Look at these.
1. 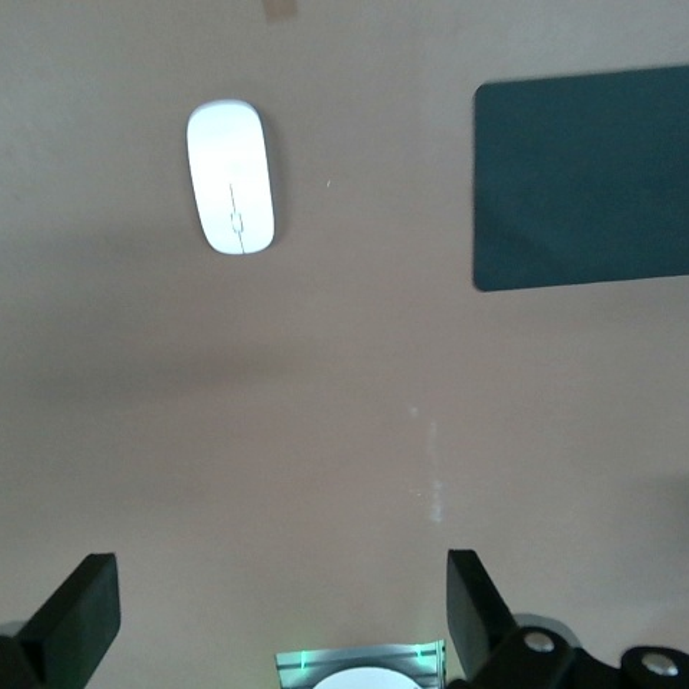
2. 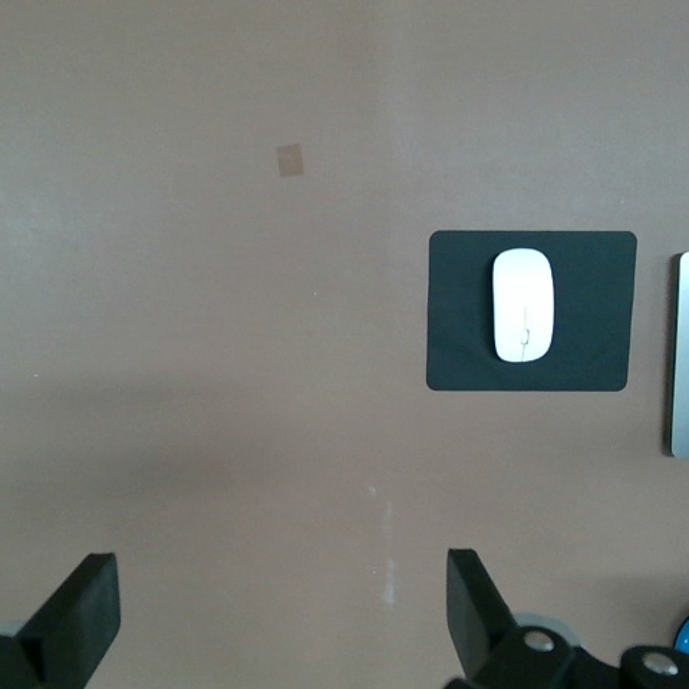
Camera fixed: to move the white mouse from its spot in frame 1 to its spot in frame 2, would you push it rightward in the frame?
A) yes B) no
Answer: A)
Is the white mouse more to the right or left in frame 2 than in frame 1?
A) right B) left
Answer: A)
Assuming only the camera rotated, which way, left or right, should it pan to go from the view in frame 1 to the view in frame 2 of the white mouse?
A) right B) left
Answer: B)
